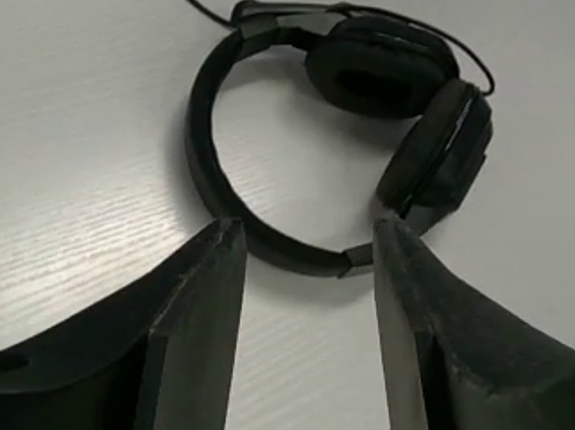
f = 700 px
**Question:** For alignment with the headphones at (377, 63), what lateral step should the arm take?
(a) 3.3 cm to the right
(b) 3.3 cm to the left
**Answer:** (a)

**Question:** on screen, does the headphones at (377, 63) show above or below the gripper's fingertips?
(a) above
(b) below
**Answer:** (a)

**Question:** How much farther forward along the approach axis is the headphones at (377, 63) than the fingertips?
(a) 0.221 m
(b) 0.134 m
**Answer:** (a)

